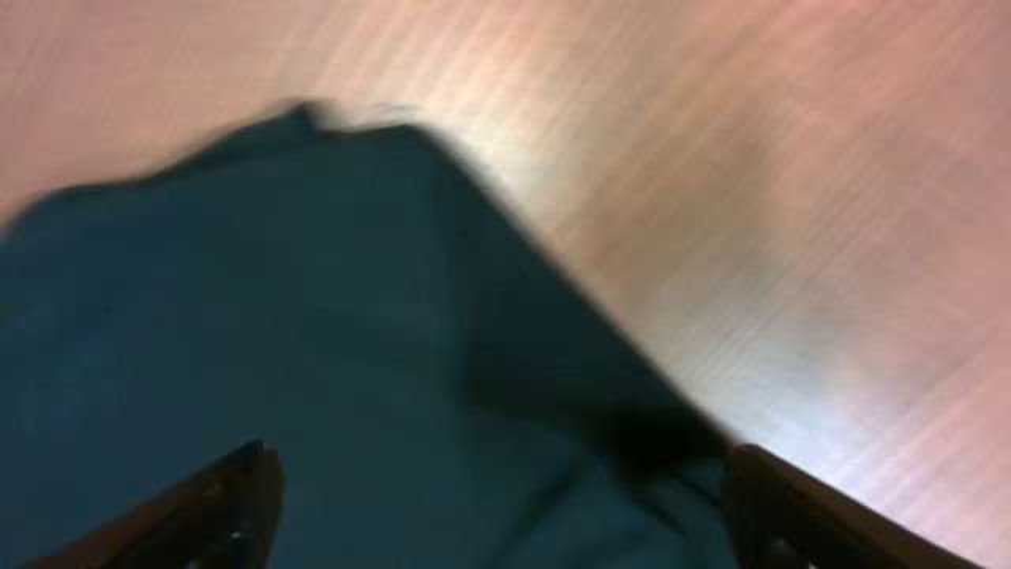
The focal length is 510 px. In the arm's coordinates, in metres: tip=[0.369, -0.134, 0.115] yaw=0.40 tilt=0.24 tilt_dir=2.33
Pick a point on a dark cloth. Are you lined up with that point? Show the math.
Dark cloth: pixel (293, 294)
Where the gripper would land: (527, 307)
Gap right in the picture ≈ -0.105 m
Gap up in the picture ≈ 0.002 m
Picture right, in the arm's axes = (cos(yaw), sin(yaw)) = (cos(0.40), sin(0.40)) = (0.921, 0.389)
Picture up, in the arm's axes = (-sin(yaw), cos(yaw)) = (-0.389, 0.921)
Move = gap right × picture right + gap up × picture up = -0.105 × (0.921, 0.389) + 0.002 × (-0.389, 0.921) = (-0.097, -0.039) m
New position = tip + move = (0.369, -0.134) + (-0.097, -0.039) = (0.272, -0.173) m
Distance to move = √((-0.097)² + (-0.039)²) = 0.105 m
Lined up (within 0.02 m)? 0.105 ≥ 0.02, so no
